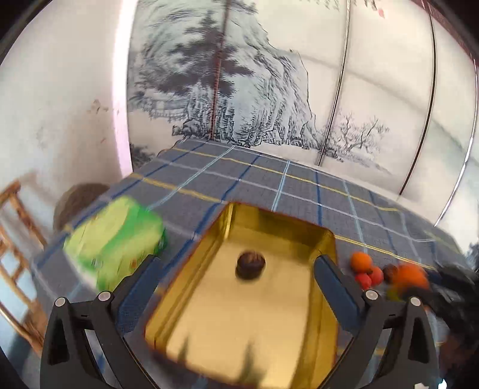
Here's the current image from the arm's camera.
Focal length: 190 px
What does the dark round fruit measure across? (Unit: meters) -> 0.038 meters
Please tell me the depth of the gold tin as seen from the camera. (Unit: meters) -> 0.297 meters
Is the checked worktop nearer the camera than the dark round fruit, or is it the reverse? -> the dark round fruit
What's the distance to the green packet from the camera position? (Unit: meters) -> 0.178 meters
